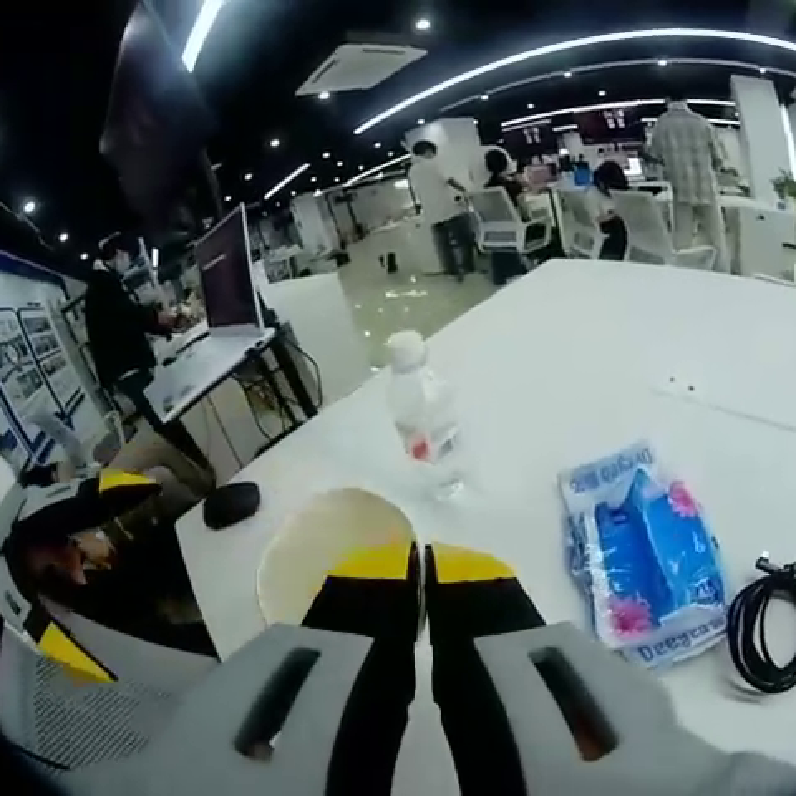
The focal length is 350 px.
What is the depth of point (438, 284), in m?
3.967
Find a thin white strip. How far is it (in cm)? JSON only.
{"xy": [405, 103], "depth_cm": 374.9}
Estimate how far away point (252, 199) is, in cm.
482.6
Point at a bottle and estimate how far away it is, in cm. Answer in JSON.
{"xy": [420, 397], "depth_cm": 29.6}
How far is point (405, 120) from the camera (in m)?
4.590
